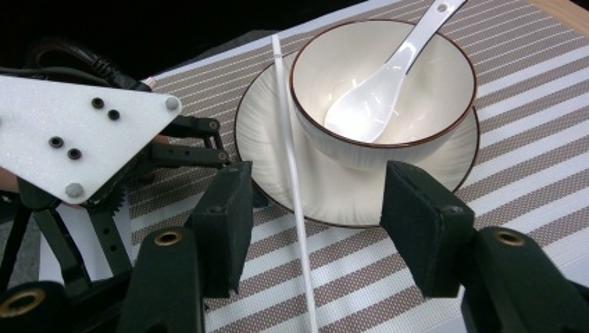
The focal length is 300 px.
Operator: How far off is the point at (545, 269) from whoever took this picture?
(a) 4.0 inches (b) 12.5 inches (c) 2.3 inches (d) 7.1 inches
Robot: (c)
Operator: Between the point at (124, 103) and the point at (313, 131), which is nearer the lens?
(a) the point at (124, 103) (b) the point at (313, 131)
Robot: (a)
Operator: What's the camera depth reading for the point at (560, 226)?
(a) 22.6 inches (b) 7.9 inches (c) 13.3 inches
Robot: (b)
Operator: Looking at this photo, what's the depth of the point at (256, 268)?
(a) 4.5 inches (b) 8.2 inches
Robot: (b)
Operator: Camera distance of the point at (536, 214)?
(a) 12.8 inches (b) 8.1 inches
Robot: (b)
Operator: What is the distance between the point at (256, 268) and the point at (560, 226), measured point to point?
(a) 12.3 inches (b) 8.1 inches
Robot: (b)
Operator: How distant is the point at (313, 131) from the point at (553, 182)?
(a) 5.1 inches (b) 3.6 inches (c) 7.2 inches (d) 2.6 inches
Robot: (c)
